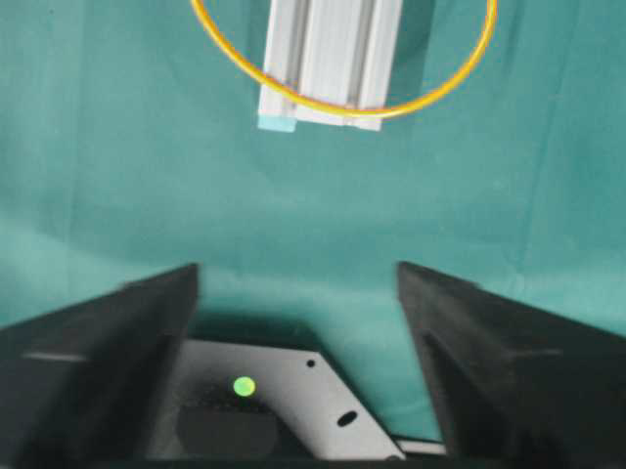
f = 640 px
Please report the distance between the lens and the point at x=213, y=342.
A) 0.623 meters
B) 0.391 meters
B
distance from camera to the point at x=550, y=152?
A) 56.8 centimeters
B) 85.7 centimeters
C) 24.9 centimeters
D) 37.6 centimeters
D
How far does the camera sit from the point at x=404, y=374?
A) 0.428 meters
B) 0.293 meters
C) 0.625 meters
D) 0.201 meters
A
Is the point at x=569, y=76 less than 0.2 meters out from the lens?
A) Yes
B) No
B
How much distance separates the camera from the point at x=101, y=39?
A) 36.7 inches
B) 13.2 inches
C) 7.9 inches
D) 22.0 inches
B
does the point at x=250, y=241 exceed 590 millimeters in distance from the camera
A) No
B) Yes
A
